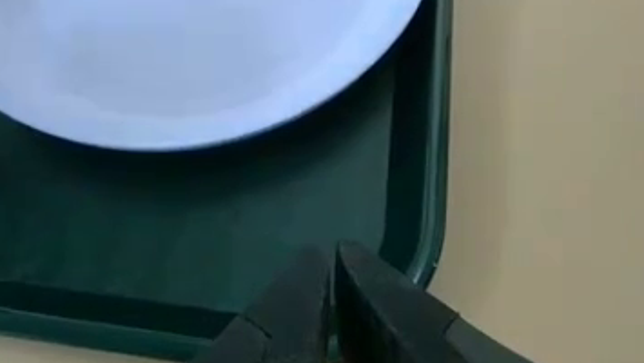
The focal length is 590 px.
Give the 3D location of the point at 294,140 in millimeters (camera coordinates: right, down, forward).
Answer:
(-13, -19, 275)

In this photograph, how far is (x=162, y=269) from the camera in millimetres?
250

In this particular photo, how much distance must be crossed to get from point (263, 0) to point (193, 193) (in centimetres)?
10.3

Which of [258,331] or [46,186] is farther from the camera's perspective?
[46,186]

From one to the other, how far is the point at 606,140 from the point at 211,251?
19.5cm

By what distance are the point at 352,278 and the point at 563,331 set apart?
20.3 cm

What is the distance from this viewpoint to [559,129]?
292 millimetres

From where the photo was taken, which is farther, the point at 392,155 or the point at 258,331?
the point at 392,155

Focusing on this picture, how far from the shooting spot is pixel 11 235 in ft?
0.82

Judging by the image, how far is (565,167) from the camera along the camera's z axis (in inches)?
11.22

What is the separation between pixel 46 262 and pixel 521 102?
23.4cm

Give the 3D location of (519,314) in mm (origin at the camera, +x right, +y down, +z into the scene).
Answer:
(84, 57, 261)

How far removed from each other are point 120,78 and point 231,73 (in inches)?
2.02

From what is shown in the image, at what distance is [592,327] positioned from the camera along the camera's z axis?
0.26 m

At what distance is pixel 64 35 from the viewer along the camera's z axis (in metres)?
0.27

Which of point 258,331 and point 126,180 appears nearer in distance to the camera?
point 258,331

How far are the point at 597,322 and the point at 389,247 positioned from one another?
95 mm

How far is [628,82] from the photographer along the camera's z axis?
304 millimetres

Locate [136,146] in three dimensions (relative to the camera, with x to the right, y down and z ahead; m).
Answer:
(-0.078, -0.015, 0.242)

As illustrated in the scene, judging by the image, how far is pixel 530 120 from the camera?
29.2cm

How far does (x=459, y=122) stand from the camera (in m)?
0.29
